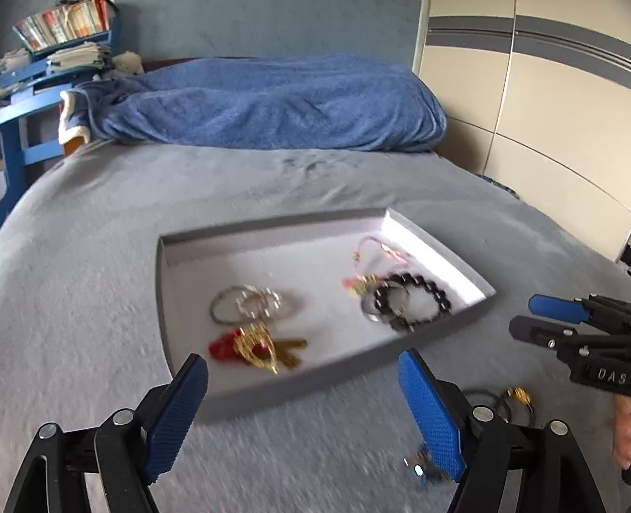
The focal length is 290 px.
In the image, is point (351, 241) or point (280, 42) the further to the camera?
point (280, 42)

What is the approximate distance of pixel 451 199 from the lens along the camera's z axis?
2.044ft

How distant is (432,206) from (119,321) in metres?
0.55

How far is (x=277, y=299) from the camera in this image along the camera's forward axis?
252 millimetres

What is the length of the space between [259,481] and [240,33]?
6.049ft

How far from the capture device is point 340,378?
18.7cm

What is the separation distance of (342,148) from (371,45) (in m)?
1.22

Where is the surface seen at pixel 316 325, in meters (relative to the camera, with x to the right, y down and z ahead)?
(0.001, 0.057, 0.240)

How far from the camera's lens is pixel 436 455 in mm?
68

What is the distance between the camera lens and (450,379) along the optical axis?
203 mm

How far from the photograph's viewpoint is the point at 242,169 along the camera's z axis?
582 millimetres

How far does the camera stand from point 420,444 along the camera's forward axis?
6.10 inches

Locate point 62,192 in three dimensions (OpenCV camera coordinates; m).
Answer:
(-0.469, -0.133, 0.391)

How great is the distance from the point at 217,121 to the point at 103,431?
93.2cm

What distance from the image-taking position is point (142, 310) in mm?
224

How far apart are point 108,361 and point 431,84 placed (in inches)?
84.82

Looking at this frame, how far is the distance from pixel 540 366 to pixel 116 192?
2.190 ft

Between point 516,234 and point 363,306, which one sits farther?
point 516,234

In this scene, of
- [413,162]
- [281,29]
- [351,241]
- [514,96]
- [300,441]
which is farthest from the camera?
[281,29]

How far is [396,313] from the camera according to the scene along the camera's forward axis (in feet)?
0.81

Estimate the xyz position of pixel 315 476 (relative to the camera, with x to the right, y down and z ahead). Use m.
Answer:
(0.001, 0.124, 0.133)

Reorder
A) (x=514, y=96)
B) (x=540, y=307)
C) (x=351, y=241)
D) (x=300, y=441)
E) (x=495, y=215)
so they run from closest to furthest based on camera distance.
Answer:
(x=300, y=441) < (x=540, y=307) < (x=351, y=241) < (x=495, y=215) < (x=514, y=96)
